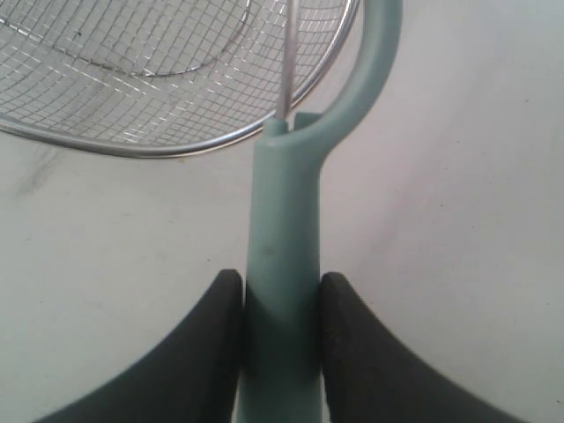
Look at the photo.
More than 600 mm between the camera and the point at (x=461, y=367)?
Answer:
No
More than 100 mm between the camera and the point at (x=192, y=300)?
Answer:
Yes
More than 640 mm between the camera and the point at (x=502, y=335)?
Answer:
No
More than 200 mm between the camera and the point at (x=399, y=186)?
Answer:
Yes
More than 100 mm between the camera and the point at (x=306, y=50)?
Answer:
Yes
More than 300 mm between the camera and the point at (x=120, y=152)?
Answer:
No
